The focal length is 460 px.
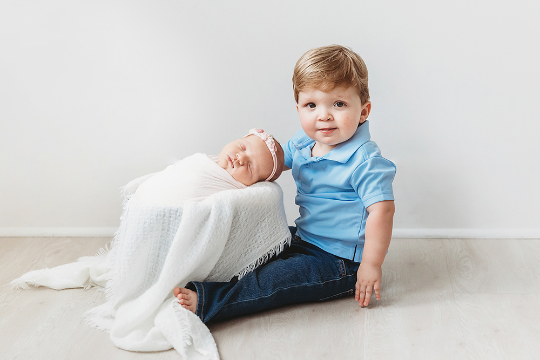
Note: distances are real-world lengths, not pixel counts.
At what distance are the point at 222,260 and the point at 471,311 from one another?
620 millimetres

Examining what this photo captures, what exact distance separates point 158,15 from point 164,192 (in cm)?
71

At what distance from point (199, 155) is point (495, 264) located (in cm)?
94

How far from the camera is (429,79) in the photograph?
1.49m

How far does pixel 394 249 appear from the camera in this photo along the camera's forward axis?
5.03 feet

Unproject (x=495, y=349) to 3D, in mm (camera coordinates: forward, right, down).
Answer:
(979, 478, 359)

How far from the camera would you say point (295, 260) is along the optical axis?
1.18m

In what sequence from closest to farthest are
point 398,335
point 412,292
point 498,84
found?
point 398,335 < point 412,292 < point 498,84

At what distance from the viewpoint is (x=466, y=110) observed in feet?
4.95

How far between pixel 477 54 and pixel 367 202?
0.70m

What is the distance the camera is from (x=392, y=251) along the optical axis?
1518 mm

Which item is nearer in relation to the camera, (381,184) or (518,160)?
(381,184)

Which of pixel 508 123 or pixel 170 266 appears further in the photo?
pixel 508 123

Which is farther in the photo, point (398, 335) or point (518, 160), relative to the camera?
point (518, 160)

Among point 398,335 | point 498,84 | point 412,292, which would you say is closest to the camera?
point 398,335

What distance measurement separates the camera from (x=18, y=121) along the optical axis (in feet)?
5.34

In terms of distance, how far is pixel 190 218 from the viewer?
3.36 feet

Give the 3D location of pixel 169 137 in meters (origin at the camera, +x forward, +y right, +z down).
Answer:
(1.61, -0.35, -0.15)

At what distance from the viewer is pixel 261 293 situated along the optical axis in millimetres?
1107

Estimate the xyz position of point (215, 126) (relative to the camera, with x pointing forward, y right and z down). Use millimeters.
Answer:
(1584, -186, -185)

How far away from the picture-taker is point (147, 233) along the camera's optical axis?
3.48ft

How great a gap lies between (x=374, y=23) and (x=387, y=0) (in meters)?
0.08

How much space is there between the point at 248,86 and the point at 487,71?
2.53 feet
